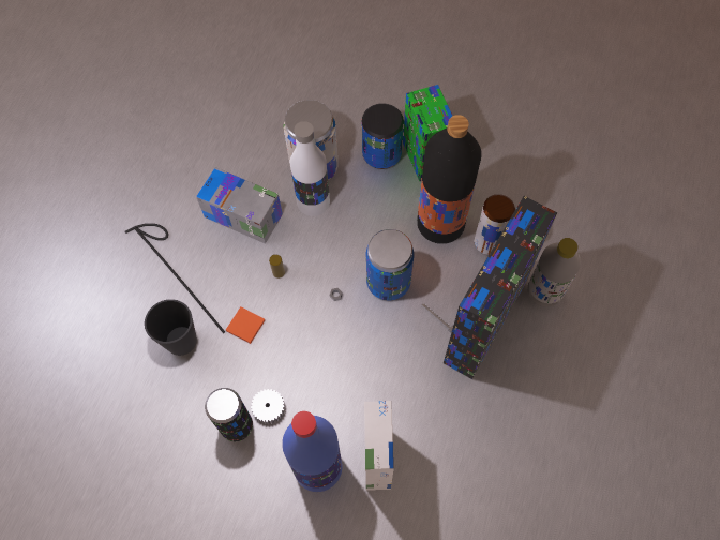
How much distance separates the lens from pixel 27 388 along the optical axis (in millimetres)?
1326

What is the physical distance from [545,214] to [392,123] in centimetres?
37.3

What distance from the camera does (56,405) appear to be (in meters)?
1.313

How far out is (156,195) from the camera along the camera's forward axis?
1.469m

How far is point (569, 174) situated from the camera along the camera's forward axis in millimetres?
1480

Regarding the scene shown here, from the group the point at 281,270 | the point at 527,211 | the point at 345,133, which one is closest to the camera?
the point at 527,211

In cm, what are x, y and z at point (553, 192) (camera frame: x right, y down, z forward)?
(35.9, -14.5, 146.4)

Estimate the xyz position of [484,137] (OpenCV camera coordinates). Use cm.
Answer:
(23.9, -25.3, 151.4)

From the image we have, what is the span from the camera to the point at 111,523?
1237 mm

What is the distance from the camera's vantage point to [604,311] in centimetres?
136.7

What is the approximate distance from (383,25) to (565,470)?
943 millimetres

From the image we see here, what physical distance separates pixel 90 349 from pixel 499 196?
724mm

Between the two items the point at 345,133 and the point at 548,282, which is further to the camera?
the point at 345,133

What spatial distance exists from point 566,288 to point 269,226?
1.712 ft

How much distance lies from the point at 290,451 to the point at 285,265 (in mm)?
424

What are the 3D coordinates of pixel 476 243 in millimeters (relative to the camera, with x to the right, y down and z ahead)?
(206, -47, 1406)

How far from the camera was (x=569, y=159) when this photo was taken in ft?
4.899

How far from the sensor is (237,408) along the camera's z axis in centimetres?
117.0

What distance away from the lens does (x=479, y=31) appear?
1619 millimetres

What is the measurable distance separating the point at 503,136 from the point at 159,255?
2.206ft

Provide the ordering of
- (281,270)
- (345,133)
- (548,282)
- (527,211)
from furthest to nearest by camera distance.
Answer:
(345,133)
(281,270)
(548,282)
(527,211)

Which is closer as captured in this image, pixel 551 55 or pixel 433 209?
pixel 433 209
